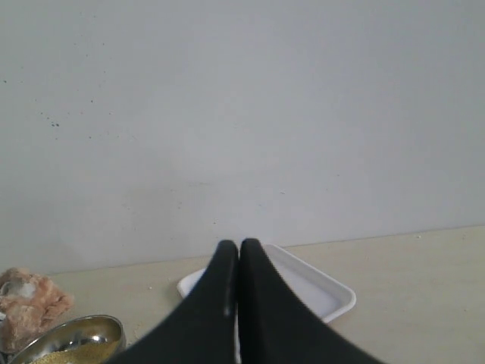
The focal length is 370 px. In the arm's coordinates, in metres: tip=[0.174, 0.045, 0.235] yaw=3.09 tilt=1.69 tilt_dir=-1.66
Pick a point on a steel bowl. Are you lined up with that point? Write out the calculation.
Steel bowl: pixel (98, 329)
Going straight down, the gripper lands: below the picture
Error right in the picture ≈ -0.235 m
Error up in the picture ≈ 0.317 m
Picture right, in the arm's axes = (cos(yaw), sin(yaw)) = (cos(3.09), sin(3.09)) = (-0.999, 0.052)
Picture up, in the arm's axes = (-sin(yaw), cos(yaw)) = (-0.052, -0.999)
Move = error right × picture right + error up × picture up = -0.235 × (-0.999, 0.052) + 0.317 × (-0.052, -0.999) = (0.218, -0.329) m
New position = tip + move = (0.174, 0.045) + (0.218, -0.329) = (0.392, -0.284) m
Distance to move = √(0.218² + (-0.329)²) = 0.395 m
Lined up (within 0.02 m)? 0.395 ≥ 0.02, so no
